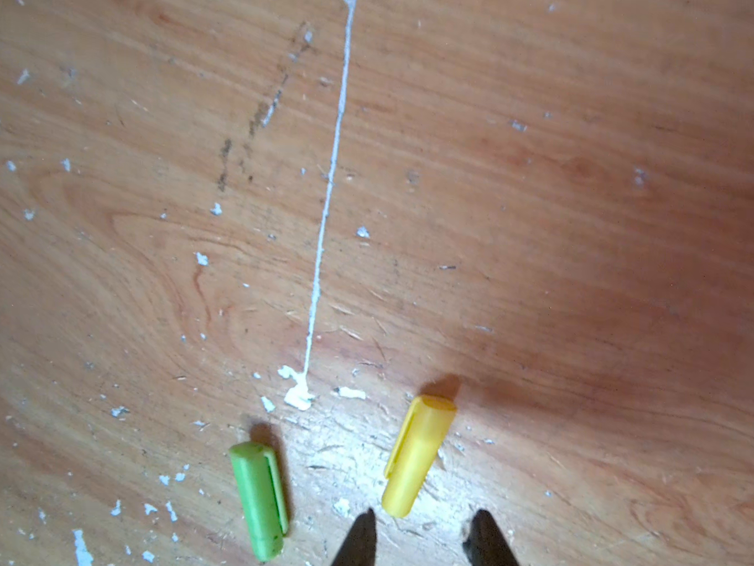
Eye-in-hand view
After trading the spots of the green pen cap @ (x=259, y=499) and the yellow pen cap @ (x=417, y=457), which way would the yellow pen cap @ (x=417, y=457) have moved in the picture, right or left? left
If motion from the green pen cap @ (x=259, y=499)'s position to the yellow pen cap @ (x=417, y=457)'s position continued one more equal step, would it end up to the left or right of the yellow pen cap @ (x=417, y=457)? right
